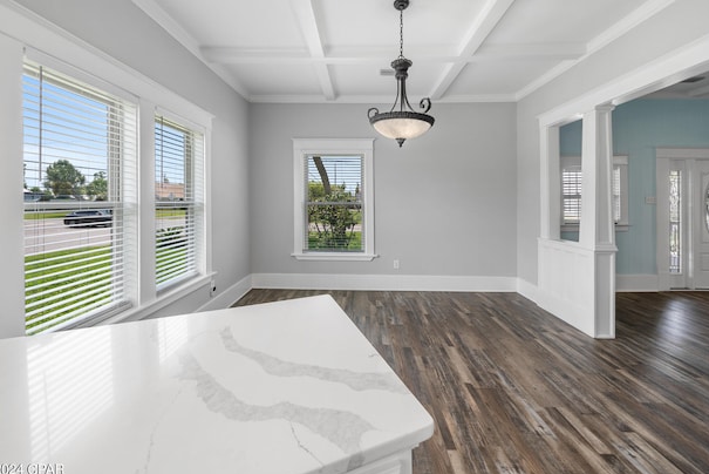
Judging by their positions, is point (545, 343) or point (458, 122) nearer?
point (545, 343)

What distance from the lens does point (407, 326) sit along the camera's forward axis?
4058 mm

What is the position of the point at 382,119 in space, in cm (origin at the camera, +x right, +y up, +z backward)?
(23, 97, -325)

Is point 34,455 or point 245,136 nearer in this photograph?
point 34,455

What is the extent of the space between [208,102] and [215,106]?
206mm

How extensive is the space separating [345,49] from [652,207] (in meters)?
4.92

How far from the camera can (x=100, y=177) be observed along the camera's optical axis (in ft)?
8.34

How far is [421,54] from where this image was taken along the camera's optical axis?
3.99m

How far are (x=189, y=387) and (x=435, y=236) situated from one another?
512 centimetres

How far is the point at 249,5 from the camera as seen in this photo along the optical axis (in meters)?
3.15

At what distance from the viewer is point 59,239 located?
2188mm

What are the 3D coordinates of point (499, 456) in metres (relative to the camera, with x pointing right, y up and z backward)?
(0.73, -1.10, -1.94)

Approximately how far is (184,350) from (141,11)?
298 centimetres

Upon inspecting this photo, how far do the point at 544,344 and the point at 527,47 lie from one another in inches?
113

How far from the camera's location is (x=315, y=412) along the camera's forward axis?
684 mm

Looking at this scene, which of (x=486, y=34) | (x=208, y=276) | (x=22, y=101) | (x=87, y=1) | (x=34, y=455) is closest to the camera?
(x=34, y=455)

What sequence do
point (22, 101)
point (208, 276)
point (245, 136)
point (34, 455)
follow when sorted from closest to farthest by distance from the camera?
point (34, 455) → point (22, 101) → point (208, 276) → point (245, 136)

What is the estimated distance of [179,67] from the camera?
11.6 ft

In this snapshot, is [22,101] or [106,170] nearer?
[22,101]

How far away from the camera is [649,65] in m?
3.10

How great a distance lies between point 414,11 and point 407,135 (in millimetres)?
985

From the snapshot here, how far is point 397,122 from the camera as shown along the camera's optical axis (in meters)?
3.26

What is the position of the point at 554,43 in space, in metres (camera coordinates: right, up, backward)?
(1.98, 1.90, -3.89)
